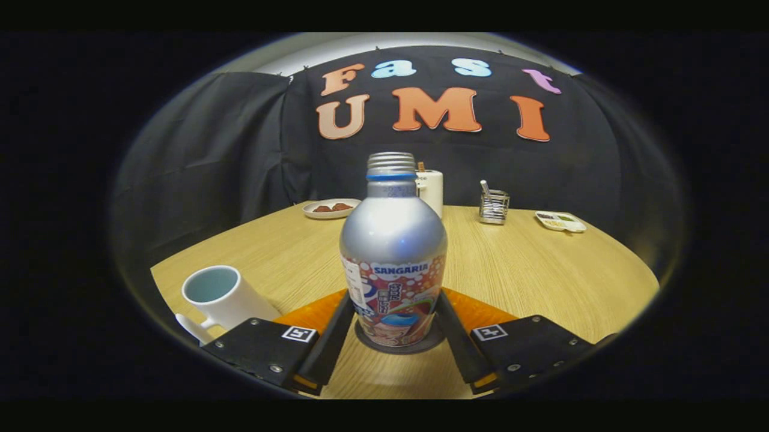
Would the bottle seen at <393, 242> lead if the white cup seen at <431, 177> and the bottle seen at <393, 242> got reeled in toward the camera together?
yes
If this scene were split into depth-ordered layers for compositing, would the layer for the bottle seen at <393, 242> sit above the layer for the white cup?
yes
